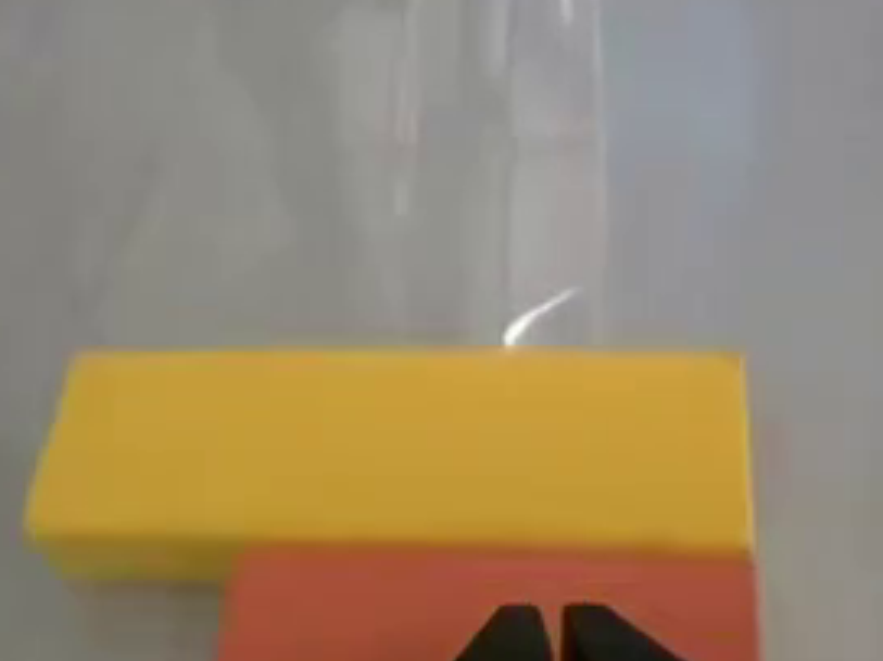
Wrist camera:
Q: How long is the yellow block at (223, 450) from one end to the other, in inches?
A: 3.4 inches
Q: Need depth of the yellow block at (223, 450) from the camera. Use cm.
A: 13.2 centimetres
